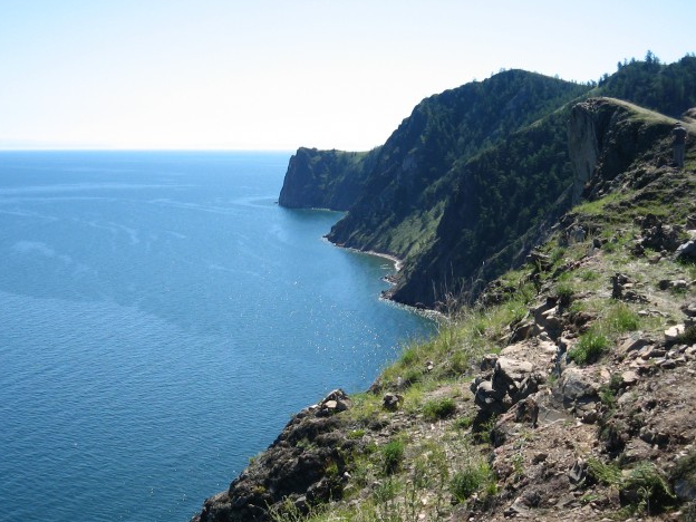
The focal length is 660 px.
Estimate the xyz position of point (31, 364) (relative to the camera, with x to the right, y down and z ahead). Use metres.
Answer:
(-33.34, 10.91, 68.35)

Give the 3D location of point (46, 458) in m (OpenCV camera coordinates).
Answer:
(-23.03, 15.13, 49.34)

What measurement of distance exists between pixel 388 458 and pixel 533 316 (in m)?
5.85

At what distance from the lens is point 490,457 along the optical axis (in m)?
11.5

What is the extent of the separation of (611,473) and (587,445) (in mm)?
1180

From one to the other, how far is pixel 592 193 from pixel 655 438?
104 ft

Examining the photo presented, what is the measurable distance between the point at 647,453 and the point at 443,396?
6.84 m

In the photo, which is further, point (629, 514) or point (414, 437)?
point (414, 437)

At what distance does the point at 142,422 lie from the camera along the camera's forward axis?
55.7 m

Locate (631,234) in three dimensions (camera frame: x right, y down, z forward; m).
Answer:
(10.09, -0.92, 23.65)

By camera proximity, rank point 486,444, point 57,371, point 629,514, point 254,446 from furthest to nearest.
point 57,371, point 254,446, point 486,444, point 629,514

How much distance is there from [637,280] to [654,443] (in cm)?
874

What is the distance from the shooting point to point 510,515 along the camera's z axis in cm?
933

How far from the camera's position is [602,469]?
9258 mm

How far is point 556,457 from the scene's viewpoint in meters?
10.3

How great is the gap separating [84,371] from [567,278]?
5842 centimetres

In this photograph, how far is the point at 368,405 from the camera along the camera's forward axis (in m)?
16.7

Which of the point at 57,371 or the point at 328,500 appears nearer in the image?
the point at 328,500

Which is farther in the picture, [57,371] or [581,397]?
[57,371]

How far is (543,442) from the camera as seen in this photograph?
11.0 meters

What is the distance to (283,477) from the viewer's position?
16360mm

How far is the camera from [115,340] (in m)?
76.7

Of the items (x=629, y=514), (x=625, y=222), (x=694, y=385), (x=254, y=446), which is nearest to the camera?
(x=629, y=514)
